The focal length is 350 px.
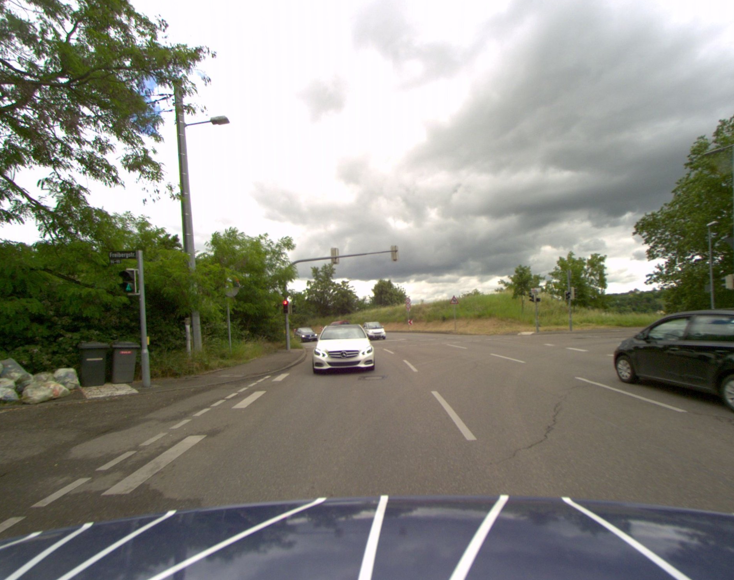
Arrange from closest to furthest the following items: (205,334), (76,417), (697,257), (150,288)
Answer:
1. (76,417)
2. (150,288)
3. (205,334)
4. (697,257)

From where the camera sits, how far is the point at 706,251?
95.8ft

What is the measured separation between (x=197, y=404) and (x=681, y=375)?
896cm

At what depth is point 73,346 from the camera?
359 inches

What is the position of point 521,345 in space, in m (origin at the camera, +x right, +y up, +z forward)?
(7.44, -2.67, 16.35)

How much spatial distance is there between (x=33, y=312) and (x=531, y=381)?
11563 mm

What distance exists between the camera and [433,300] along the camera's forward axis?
47108 mm

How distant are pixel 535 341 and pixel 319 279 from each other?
54.0 m

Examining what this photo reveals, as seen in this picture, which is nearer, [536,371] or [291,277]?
[536,371]

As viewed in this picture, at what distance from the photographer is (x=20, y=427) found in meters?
6.16

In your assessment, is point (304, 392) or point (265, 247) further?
point (265, 247)

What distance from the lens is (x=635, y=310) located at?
1128 inches

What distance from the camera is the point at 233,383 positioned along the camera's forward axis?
33.0 ft

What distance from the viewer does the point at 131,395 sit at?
836 cm

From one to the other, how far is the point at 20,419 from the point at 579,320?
3166cm

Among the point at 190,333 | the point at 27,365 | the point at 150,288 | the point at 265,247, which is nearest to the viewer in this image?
the point at 27,365

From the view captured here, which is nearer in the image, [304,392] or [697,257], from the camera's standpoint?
[304,392]

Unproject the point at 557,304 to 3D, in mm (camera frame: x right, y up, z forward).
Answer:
(19391, -1509, 34778)

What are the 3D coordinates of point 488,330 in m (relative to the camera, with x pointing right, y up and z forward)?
(9.70, -3.26, 27.50)

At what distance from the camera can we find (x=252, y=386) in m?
9.48

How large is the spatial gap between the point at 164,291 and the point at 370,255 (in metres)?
14.1

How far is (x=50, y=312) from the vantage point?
947cm

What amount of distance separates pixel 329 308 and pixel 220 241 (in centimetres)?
5060
